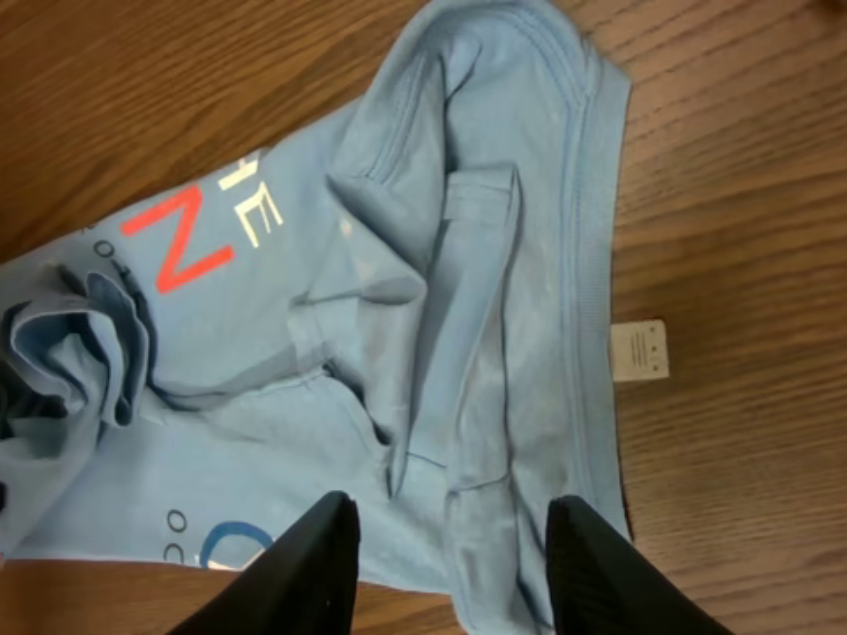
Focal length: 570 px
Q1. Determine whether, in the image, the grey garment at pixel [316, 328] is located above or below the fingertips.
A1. above

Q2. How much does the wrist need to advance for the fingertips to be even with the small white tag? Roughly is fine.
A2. about 15 centimeters

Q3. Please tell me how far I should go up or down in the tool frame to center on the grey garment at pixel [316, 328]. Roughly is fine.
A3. down 5 centimeters

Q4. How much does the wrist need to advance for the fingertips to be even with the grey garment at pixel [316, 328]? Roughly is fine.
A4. about 18 centimeters

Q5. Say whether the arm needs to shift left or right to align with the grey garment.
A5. left

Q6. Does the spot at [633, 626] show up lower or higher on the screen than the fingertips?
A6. lower

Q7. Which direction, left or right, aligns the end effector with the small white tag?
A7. right

